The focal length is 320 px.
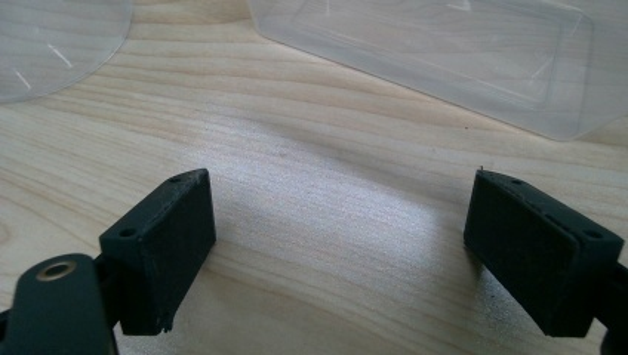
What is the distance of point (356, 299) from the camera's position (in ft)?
0.309

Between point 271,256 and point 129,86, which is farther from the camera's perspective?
point 129,86

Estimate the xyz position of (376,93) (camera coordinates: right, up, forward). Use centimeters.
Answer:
(2.6, 3.4, 12.9)

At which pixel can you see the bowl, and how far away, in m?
(51, 45), 0.141 m

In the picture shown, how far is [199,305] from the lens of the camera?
9.3 cm

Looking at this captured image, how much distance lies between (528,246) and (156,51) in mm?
152

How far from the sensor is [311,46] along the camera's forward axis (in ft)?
0.462

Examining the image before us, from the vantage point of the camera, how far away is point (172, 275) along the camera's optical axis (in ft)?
0.226

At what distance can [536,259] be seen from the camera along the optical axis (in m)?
0.066

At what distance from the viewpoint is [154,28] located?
146 mm

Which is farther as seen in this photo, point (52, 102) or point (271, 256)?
point (52, 102)

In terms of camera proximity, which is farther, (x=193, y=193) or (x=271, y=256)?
(x=271, y=256)

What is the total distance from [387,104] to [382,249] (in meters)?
0.058

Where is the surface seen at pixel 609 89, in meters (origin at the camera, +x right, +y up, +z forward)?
(0.122, 0.036, 0.132)

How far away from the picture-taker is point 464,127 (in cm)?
12.2

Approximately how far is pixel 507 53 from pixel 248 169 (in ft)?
0.400

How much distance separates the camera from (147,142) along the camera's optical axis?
118mm

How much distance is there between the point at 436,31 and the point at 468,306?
0.386ft
